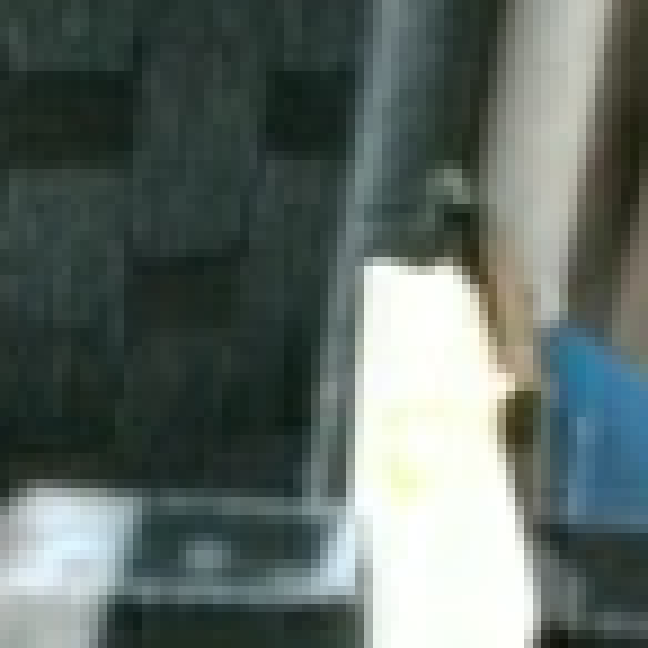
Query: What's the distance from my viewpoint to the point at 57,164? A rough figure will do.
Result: About 38 centimeters from the camera.
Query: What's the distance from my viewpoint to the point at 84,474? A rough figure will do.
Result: About 46 centimeters from the camera.
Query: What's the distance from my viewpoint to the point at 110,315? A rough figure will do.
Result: About 42 centimeters from the camera.
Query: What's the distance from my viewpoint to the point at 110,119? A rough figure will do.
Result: About 38 centimeters from the camera.
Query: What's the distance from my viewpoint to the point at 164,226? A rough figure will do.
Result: About 41 centimeters from the camera.
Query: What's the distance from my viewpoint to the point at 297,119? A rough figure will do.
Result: About 41 centimeters from the camera.
